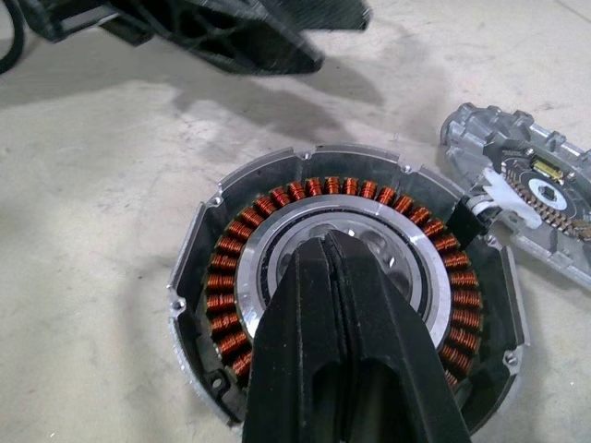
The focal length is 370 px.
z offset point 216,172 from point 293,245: 4.3 cm
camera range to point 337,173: 13.2 cm
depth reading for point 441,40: 22.6 cm
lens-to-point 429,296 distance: 10.5 cm
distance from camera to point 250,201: 12.8 cm
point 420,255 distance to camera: 11.1 cm
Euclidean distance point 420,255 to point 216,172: 9.0 cm
